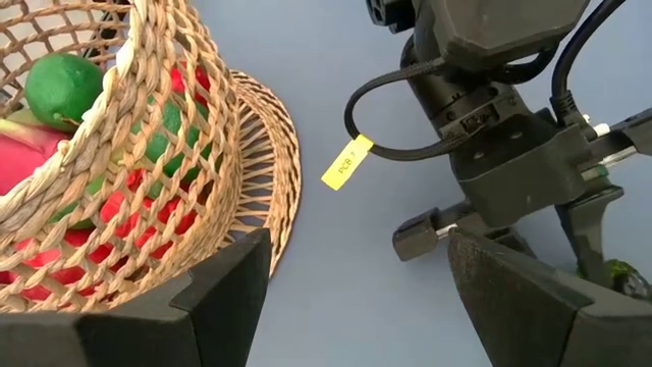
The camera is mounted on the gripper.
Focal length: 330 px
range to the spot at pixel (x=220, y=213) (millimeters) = 314
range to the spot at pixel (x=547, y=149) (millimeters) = 154
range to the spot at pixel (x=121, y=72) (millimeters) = 168
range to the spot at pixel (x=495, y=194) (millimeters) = 170
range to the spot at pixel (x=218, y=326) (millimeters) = 68
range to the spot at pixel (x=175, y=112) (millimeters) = 224
